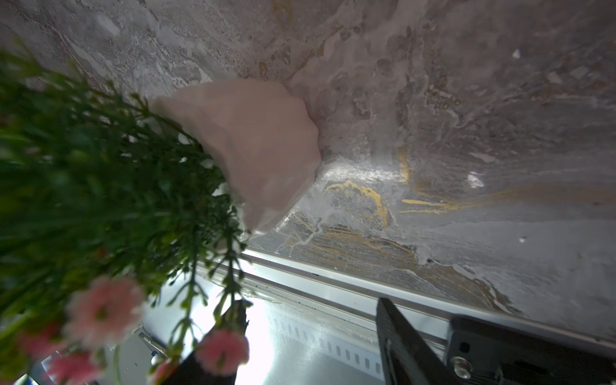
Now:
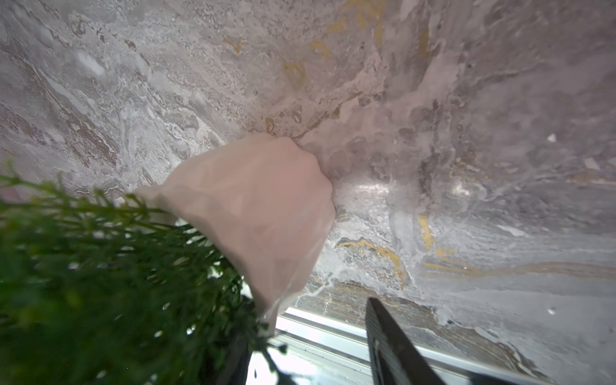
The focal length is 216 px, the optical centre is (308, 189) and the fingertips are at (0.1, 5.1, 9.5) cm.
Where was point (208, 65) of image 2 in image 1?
[208, 14]
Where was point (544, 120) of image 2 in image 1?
[509, 36]
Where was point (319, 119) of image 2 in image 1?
[305, 58]
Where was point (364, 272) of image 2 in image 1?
[350, 215]
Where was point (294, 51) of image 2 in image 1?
out of view
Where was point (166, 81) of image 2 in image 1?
[172, 34]
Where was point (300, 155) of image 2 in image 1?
[288, 98]
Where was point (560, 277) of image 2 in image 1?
[530, 203]
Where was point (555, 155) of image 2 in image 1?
[520, 72]
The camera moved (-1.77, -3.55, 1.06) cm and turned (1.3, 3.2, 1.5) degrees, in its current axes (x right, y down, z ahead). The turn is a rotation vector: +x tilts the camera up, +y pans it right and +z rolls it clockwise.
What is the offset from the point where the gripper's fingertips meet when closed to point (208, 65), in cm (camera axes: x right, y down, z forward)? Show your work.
Same point in image 1: (208, 14)
Lens distortion: small, but non-square pixels can throw off triangulation
Depth ~ 14.3 cm
Right of the camera ~ -6.6 cm
Down from the camera ~ -7.6 cm
Offset = (right, down, depth) - fingertips = (-6.6, -7.6, 14.3) - (0.1, 5.1, 9.5) = (-6.7, -12.7, 4.8) cm
Between the fingers? no
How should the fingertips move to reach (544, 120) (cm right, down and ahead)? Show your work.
Same point in image 1: (509, 36)
Lens distortion: small, but non-square pixels can throw off triangulation
Depth ~ 9.0 cm
Right of the camera ~ 9.8 cm
Down from the camera ~ -2.6 cm
Offset = (right, down, depth) - fingertips = (9.8, -2.6, 9.0) - (0.1, 5.1, 9.5) = (9.7, -7.7, -0.5) cm
Between the fingers? no
